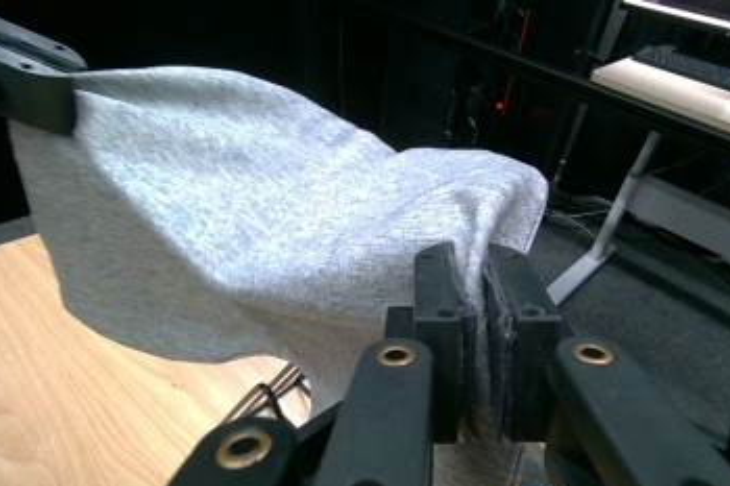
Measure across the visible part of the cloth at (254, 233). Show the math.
Actual span ≈ 12.5 cm
Edge pixels: (215, 361), (299, 94)
Span in the image = √((299 − 215)² + (361 − 94)²) = 280 px
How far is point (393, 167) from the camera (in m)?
0.202
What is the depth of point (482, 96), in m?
1.905
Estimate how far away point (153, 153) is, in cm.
17.3
